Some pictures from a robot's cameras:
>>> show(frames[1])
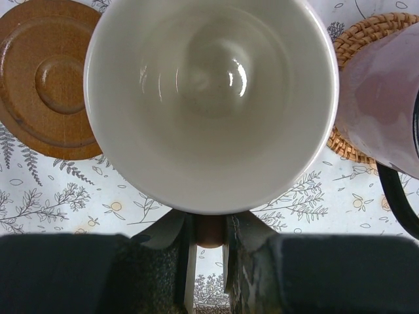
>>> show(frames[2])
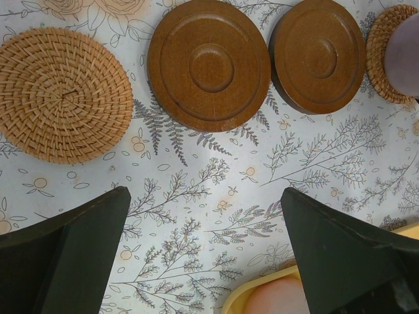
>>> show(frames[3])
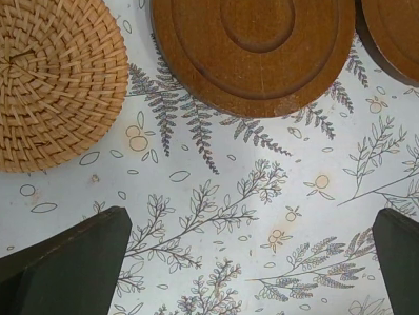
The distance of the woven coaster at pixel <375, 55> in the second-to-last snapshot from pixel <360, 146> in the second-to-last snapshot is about 10.0 cm.
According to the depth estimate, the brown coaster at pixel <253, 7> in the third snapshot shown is 21.2 cm from the camera.
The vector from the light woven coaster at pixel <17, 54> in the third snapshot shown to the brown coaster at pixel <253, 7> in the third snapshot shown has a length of 11.4 cm.
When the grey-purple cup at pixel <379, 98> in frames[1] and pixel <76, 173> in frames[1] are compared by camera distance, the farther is pixel <76, 173> in frames[1].
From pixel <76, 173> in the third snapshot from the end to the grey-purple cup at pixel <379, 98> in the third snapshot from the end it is 21.3 cm.
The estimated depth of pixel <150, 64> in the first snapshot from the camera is 11.0 cm.
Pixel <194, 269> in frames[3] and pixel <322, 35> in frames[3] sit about 14.5 cm from each other.
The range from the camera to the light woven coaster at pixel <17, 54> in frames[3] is 19.3 cm.
